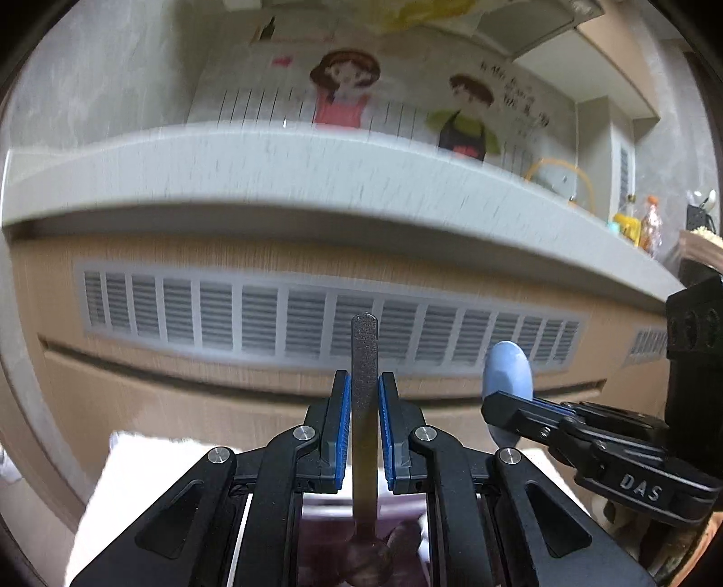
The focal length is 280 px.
Seen from the camera, point (x=468, y=114) lies at a depth of 66.7 centimetres.
Between point (x=596, y=336) and point (x=321, y=175), the more distant from the lens is point (x=596, y=336).
The estimated distance from point (x=596, y=336) to point (x=468, y=114) is 74.5 centimetres.
